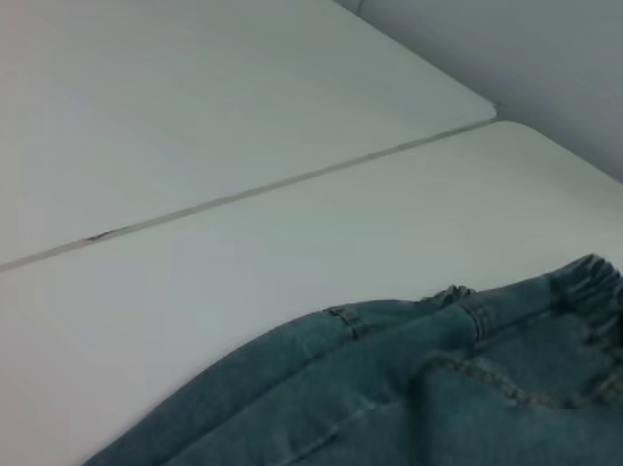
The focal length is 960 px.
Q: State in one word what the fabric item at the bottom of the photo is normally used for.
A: Wearing
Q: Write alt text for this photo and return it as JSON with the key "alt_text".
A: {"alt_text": "A blue denim garment with a gathered edge lying on a white surface, with a seam running across it."}
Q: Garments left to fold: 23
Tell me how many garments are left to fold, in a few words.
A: 23 garments left
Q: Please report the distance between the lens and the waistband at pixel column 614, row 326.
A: around 57.8 cm
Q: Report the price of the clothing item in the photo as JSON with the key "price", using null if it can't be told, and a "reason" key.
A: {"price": null, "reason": "The photo doesn't show what the item cost."}
